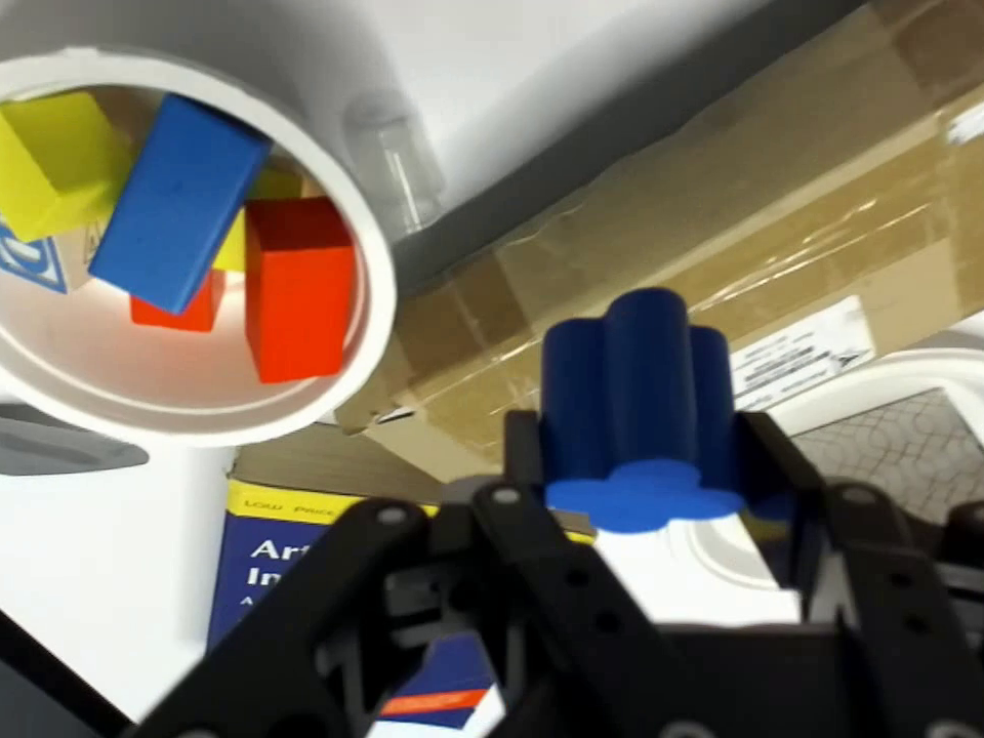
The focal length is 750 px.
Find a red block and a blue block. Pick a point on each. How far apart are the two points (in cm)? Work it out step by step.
Red block: at (300, 239), depth ≈ 24.1 cm
Blue block: at (200, 162), depth ≈ 22.4 cm
Gap across the image ≈ 3.2 cm
Depth gap = 24.1 - 22.4 = 1.7 cm
Total distance = √(gap across the image² + depth gap²) = √(3.2² + 1.7²) = 3.6 cm
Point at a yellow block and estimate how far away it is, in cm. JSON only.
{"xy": [50, 152], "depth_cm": 22.2}
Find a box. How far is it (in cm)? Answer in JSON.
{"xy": [902, 180], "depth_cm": 23.8}
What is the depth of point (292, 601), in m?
0.10
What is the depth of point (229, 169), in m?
0.23
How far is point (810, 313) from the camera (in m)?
0.28
